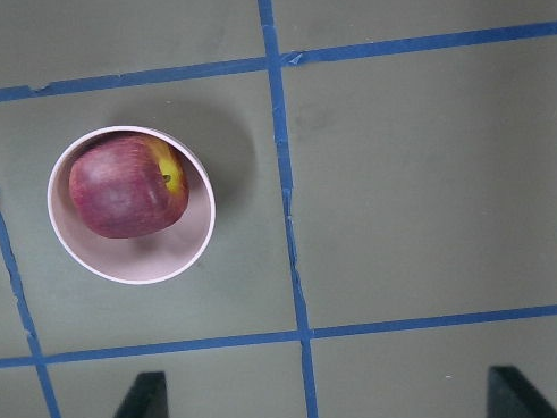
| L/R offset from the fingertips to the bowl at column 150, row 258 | Left by 119 mm. |
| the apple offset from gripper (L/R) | Left by 119 mm. |
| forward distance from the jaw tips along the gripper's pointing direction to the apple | 197 mm. |
